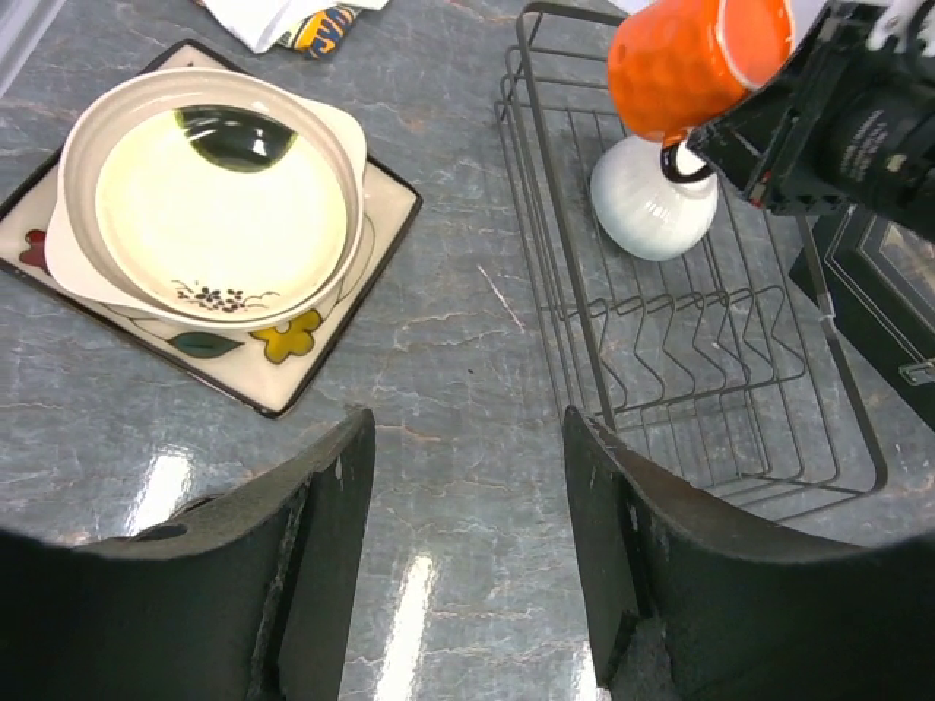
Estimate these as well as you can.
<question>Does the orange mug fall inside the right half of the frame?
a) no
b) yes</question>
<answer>b</answer>
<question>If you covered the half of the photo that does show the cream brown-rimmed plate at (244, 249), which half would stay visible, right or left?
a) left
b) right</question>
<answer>b</answer>
